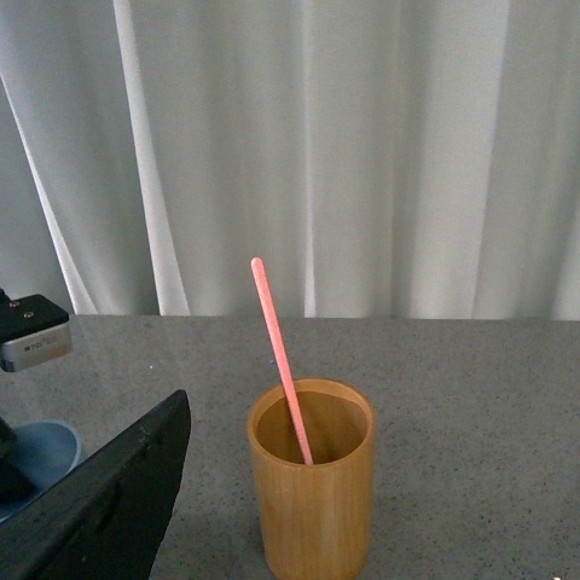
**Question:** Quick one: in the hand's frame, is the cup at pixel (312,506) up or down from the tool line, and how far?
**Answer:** 186 mm down in the tool frame.

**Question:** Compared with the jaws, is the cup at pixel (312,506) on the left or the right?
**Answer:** That's left.

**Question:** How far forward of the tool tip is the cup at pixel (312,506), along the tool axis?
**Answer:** Roughly 111 mm ahead of the tips.

